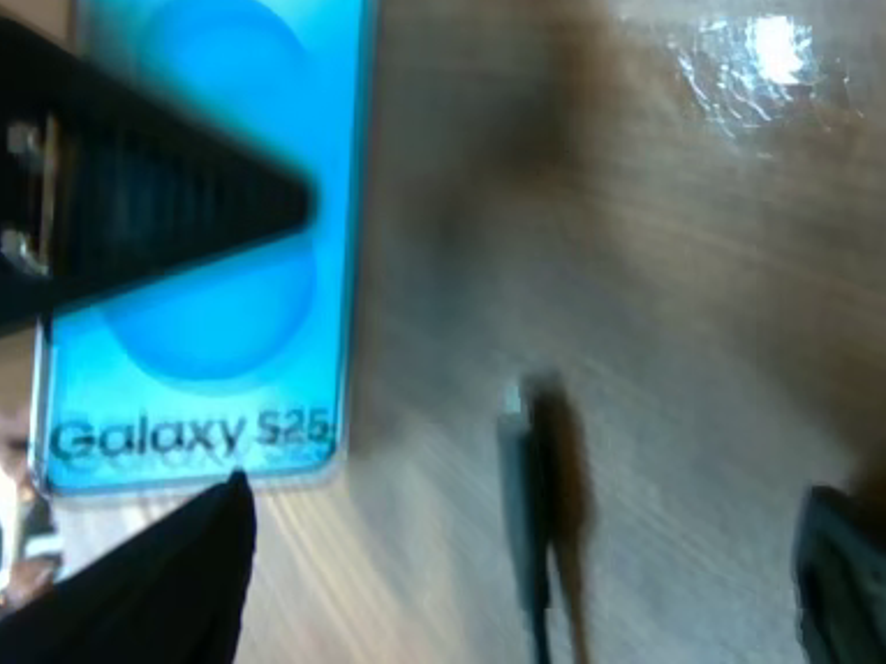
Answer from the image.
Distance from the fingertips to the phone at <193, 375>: 0.113 m.
